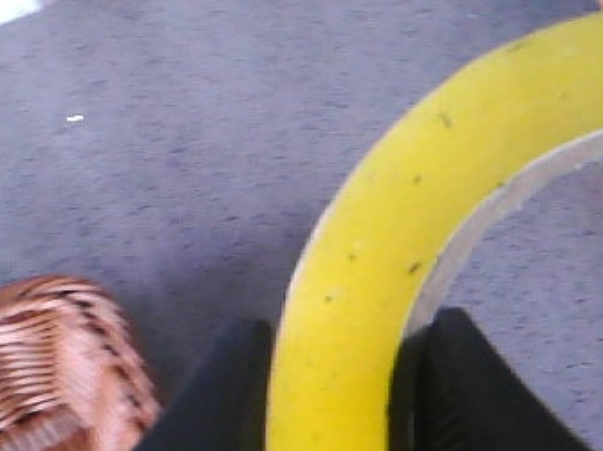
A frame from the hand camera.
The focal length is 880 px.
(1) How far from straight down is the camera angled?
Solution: 29°
